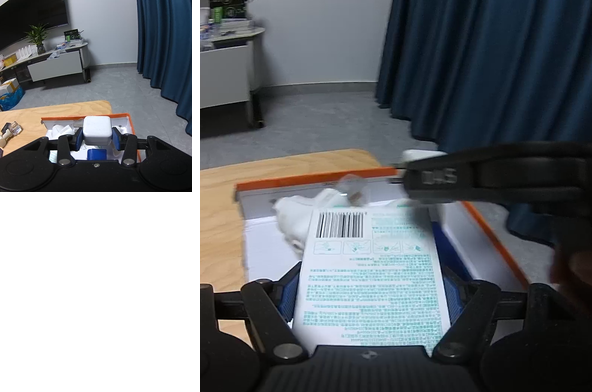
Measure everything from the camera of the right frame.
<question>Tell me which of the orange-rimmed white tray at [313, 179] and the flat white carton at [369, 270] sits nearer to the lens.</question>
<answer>flat white carton</answer>
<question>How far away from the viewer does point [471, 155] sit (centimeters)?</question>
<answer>10.7</answer>
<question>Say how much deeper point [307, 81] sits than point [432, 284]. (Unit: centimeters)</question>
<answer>143.0</answer>
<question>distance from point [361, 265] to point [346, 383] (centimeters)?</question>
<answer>6.7</answer>
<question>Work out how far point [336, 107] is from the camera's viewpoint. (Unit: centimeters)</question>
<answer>155.0</answer>
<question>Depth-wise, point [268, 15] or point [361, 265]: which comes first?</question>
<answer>point [361, 265]</answer>
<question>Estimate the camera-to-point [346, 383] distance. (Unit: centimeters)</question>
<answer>4.7</answer>
